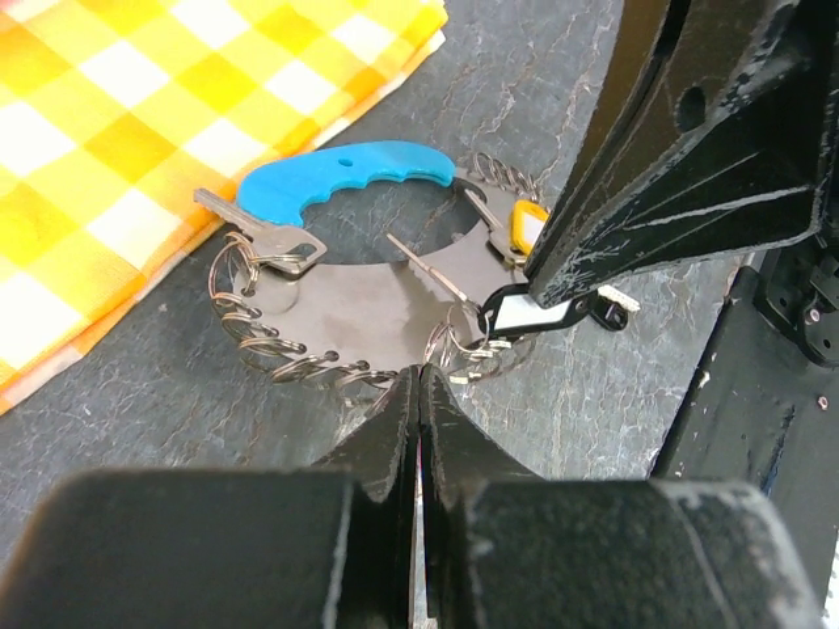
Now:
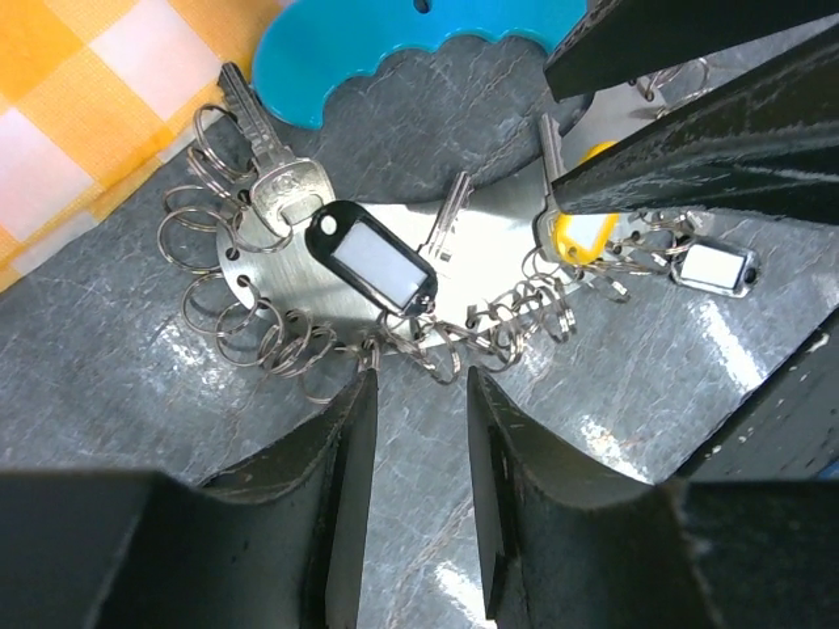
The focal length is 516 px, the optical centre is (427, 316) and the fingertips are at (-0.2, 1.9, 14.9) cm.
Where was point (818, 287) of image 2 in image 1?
[684, 335]
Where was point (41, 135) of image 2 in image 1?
[42, 287]
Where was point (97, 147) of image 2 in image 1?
[86, 293]
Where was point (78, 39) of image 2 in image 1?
[76, 224]
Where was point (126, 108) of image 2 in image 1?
[110, 265]
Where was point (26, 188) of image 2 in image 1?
[27, 327]
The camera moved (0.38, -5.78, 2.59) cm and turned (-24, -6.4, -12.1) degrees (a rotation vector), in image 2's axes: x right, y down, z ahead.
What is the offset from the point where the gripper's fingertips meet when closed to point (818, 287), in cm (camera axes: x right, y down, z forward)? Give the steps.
In image 1: (684, 335)
Lens distortion: small
Corrected for the turn = (684, 335) rotated by (24, 6.4, 12.1) degrees = (791, 174)
Disparity in y = 174 - 287 = -113 px
Pixels from centre = 174 - 316 = -142 px
Depth = (focal length * move down - pixels from centre * move ahead) / disparity = (516 * (-5.78) - (-142) * 2.59) / (-113) = (-2982.48 - (-367.78)) / (-113) = -2614.7 / (-113) = 23.1 cm
Right of the camera ≈ 17.8 cm
Down from the camera ≈ -1.3 cm
Offset = (right, down, depth) - fingertips = (17.8, -1.3, 23.1) - (-0.2, 1.9, 14.9) = (18.0, -3.2, 8.2) cm
Between the fingers? no
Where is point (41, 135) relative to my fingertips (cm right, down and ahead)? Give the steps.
In image 1: (42, 287)
Lens distortion: small
Corrected for the turn = (42, 287) rotated by (24, 6.4, 12.1) degrees = (115, -22)
Disparity in y = -22 - 135 = -157 px
Pixels from centre = -22 - 316 = -338 px
Depth = (focal length * move down - pixels from centre * move ahead) / disparity = (516 * (-5.78) - (-338) * 2.59) / (-157) = (-2982.48 - (-875.42)) / (-157) = -2107.06 / (-157) = 13.4 cm
Right of the camera ≈ -10.2 cm
Down from the camera ≈ -4.8 cm
Offset = (right, down, depth) - fingertips = (-10.2, -4.8, 13.4) - (-0.2, 1.9, 14.9) = (-10.0, -6.7, -1.5) cm
Between the fingers? no
